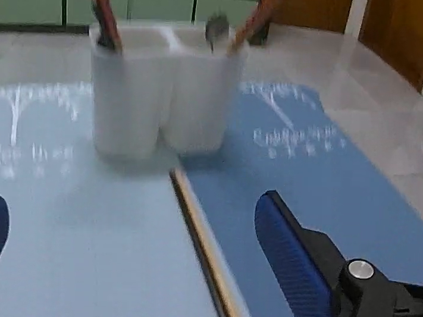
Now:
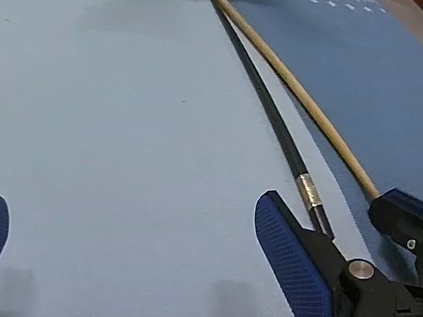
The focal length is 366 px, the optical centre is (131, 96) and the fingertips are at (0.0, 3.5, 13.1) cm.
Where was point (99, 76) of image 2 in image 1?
[68, 279]
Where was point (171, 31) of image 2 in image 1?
[131, 222]
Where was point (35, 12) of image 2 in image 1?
[11, 205]
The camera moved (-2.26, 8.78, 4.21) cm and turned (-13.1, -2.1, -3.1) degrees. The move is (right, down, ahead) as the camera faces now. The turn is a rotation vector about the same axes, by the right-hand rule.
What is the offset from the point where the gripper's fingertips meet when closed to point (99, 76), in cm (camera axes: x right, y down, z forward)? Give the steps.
In image 1: (68, 279)
Lens distortion: too large to triangulate
Depth by eye ≈ 22.9 cm
Right of the camera = (x - centre x) · depth / focal length = (99 - 131) · 22.9 / 366 = -2.0 cm
Down from the camera = (y - centre y) · depth / focal length = (76 - 96) · 22.9 / 366 = -1.3 cm
Offset = (right, down, depth) - fingertips = (-2.0, -1.3, 22.9) - (0.0, 3.5, 13.1) = (-2.0, -4.8, 9.8) cm
Between the fingers? no
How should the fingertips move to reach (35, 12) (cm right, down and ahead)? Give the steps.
In image 1: (11, 205)
Lens distortion: too large to triangulate
Depth by eye ≈ 27.9 cm
Right of the camera ≈ -7.7 cm
Down from the camera ≈ -6.7 cm
Offset = (right, down, depth) - fingertips = (-7.7, -6.7, 27.9) - (0.0, 3.5, 13.1) = (-7.7, -10.2, 14.8) cm
Between the fingers? no
